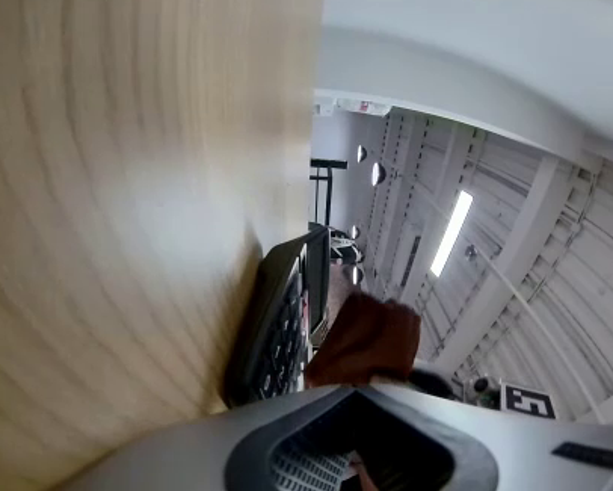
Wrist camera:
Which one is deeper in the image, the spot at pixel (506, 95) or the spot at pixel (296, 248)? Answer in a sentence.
Given the spot at pixel (296, 248) and the spot at pixel (506, 95), the farther one from the lens is the spot at pixel (506, 95).
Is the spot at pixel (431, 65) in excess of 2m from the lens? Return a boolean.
false
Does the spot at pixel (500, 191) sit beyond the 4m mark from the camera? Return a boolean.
false
